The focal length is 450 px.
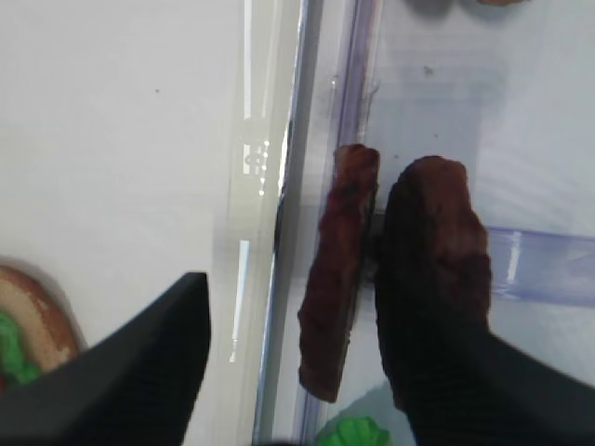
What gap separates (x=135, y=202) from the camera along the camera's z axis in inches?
8.37

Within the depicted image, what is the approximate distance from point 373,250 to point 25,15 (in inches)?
7.33

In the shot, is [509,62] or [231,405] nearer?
[509,62]

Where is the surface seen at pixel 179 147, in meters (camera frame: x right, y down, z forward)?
(-0.055, -0.028, 0.209)

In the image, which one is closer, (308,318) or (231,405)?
(308,318)

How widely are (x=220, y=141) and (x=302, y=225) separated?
0.055 metres

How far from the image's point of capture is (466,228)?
5.02 inches

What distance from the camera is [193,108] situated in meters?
0.206

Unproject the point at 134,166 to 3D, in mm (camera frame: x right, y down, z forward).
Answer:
(-77, -19, 210)

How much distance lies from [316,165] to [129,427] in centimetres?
15.7

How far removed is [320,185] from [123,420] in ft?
0.517

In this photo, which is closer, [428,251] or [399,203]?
[428,251]

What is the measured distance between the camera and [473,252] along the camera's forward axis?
0.123 m

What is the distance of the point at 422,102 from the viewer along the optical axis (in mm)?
208

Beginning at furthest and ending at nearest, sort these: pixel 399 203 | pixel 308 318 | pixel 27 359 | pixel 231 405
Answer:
1. pixel 231 405
2. pixel 27 359
3. pixel 399 203
4. pixel 308 318

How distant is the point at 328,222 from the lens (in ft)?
0.431

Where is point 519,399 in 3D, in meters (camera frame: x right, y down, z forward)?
(0.030, 0.026, 0.063)

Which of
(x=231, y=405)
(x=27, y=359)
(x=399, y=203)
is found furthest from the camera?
(x=231, y=405)

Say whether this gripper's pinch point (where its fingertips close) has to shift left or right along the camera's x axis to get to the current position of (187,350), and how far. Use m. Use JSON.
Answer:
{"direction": "left", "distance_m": 0.025}

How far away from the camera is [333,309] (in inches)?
4.87

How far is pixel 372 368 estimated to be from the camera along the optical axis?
0.229 meters

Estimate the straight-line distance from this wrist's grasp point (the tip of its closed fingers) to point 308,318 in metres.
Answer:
0.008

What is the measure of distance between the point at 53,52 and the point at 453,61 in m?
0.178

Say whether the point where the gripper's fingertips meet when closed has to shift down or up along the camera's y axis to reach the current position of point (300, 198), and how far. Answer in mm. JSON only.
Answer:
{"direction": "up", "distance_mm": 30}

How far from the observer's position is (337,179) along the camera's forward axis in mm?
142

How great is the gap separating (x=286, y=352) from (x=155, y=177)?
0.107 metres

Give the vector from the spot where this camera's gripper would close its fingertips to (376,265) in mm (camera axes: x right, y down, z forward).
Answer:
(36, 1, 89)
